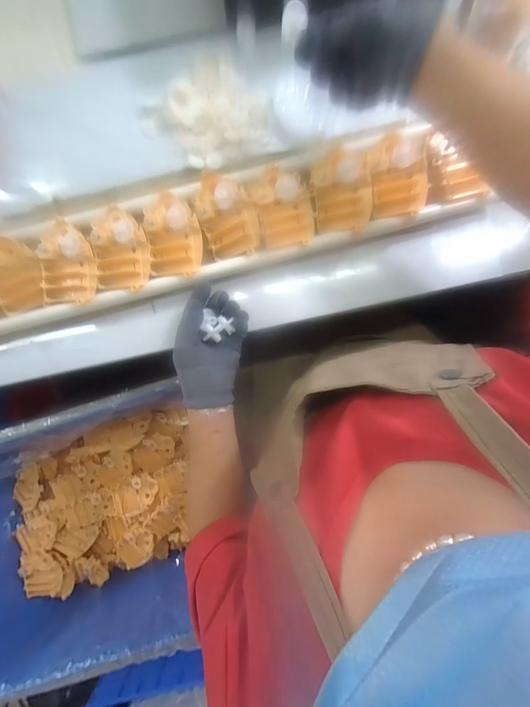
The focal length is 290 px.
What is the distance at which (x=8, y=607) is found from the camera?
0.569 metres

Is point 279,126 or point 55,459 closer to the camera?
point 279,126

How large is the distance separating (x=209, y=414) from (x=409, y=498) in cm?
21.2

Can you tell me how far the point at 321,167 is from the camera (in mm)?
362

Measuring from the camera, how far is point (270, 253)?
367mm

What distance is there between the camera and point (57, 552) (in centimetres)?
62.0

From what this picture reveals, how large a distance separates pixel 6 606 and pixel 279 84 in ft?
3.347

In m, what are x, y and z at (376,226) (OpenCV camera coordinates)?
(0.141, -0.162, 0.364)

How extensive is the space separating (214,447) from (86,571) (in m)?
0.570

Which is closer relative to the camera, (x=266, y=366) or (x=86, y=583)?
(x=266, y=366)

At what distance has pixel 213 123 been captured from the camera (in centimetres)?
38.2

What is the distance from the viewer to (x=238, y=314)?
354 mm

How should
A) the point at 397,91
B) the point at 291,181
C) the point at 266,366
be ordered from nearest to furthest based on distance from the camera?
1. the point at 397,91
2. the point at 291,181
3. the point at 266,366

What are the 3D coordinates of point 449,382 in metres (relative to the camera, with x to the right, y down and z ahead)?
(0.133, 0.021, 0.207)

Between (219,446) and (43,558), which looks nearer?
(219,446)

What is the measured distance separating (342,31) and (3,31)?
0.493 metres

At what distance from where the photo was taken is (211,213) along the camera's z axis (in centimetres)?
35.9

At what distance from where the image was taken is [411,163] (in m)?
0.349

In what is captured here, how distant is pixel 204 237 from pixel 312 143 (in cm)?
19.0

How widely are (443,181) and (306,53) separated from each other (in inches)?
8.37

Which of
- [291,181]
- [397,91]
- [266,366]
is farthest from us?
[266,366]

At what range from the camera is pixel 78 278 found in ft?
1.197

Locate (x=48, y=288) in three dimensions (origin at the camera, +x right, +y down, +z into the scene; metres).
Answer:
(-0.277, -0.083, 0.367)
